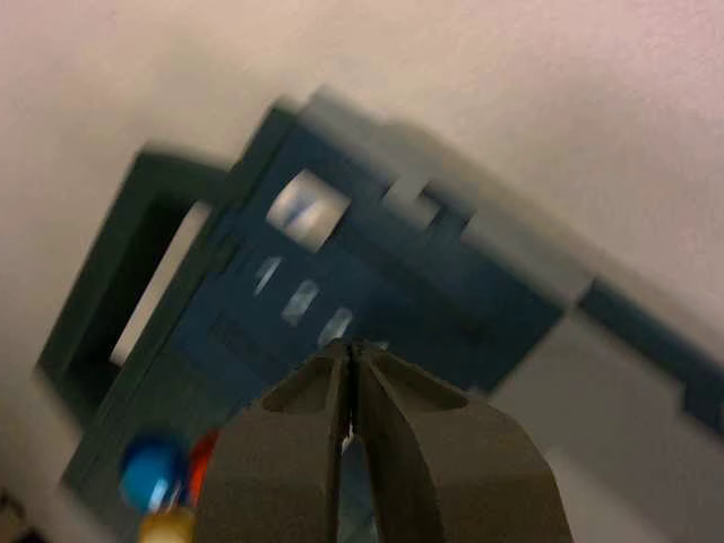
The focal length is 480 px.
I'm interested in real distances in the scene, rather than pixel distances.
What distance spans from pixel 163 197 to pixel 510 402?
5.32 inches

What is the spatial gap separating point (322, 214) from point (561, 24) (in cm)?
13.5

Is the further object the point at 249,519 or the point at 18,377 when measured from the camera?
the point at 18,377

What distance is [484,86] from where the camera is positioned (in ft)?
0.699

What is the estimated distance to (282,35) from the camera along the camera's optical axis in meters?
0.233

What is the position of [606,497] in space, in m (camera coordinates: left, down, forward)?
(-0.070, 0.065, 0.144)

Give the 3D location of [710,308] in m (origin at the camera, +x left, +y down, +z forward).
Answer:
(-0.140, 0.015, 0.205)

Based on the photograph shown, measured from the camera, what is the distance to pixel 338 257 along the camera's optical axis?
0.150 m

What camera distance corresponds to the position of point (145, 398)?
182 millimetres

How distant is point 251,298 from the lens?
0.530ft

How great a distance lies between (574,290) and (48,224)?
0.308 meters

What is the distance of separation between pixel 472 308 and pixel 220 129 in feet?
0.575

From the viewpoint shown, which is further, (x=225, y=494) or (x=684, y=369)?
(x=684, y=369)

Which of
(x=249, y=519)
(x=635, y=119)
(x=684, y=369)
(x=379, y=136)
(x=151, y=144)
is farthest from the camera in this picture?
(x=151, y=144)

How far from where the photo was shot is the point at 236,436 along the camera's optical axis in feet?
0.256

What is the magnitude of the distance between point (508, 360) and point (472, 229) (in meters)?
0.040

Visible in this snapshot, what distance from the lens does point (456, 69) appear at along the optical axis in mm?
215

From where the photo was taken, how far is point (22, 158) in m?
0.293

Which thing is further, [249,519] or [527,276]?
[527,276]

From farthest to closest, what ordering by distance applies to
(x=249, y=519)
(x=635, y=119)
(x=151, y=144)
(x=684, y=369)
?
(x=151, y=144) → (x=635, y=119) → (x=684, y=369) → (x=249, y=519)

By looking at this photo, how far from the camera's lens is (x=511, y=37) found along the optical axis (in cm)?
20.7

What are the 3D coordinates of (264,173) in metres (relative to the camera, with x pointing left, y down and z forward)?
(0.032, -0.032, 0.153)

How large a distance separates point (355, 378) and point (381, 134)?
139mm
